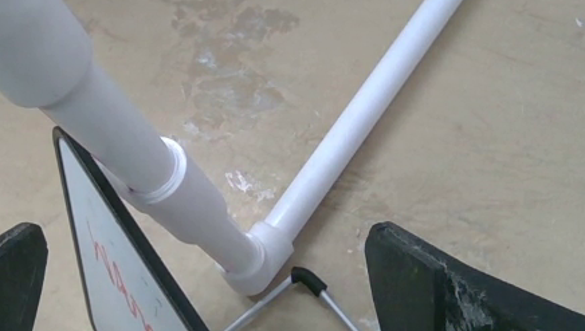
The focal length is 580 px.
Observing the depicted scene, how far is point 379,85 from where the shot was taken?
448mm

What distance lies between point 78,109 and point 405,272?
4.79 inches

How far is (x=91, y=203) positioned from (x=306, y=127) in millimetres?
249

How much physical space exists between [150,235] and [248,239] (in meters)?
0.124

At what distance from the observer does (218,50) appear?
0.530 metres

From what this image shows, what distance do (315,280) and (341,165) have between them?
0.086 meters

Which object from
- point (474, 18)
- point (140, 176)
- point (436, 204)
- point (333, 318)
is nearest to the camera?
point (140, 176)

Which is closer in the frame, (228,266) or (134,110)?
(134,110)

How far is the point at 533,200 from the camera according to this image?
414mm

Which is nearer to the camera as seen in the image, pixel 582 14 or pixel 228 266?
pixel 228 266

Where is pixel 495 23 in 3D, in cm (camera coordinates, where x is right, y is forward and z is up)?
(15.8, 48.7, 11.2)

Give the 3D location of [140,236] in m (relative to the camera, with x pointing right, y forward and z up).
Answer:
(-0.059, 0.217, -0.027)

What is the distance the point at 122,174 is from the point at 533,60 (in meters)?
0.349

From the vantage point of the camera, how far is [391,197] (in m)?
0.433

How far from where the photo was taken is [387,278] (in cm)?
13.8

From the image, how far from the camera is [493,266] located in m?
0.398

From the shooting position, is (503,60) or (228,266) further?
(503,60)

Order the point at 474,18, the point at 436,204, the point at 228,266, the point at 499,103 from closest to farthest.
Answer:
the point at 228,266 → the point at 436,204 → the point at 499,103 → the point at 474,18

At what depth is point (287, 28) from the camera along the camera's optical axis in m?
0.526

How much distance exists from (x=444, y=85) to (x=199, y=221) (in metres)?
0.260

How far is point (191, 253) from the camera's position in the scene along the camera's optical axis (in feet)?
1.441

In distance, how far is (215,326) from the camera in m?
0.409

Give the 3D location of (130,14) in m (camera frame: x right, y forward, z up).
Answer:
(-0.165, 0.575, 0.154)
